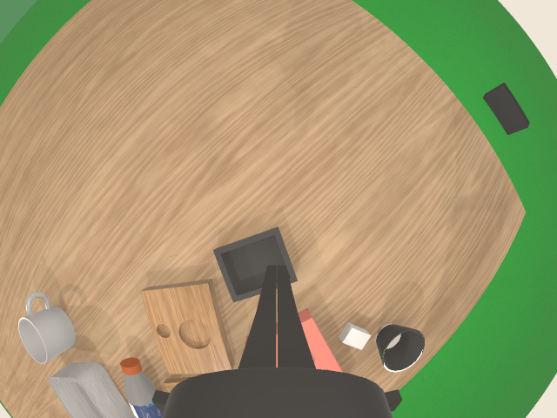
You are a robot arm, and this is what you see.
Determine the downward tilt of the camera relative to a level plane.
Around 86 degrees.
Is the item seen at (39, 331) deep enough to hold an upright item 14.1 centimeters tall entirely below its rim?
No.
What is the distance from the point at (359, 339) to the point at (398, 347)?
Around 7.0 centimeters.
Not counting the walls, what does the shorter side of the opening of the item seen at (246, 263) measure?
Around 5.2 centimeters.
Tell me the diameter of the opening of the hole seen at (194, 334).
Around 4.2 centimeters.
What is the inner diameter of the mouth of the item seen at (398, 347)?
Around 5.9 centimeters.
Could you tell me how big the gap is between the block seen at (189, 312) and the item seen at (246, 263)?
Around 2.0 centimeters.
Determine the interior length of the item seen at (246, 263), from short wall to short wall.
Around 6.5 centimeters.
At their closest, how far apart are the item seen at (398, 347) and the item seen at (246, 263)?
Around 13.6 centimeters.
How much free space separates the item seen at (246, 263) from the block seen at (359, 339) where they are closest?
Around 9.7 centimeters.
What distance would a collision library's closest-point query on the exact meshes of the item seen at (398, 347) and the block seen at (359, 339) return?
Around 1.4 centimeters.
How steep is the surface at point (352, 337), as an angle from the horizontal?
Around 1 degree.
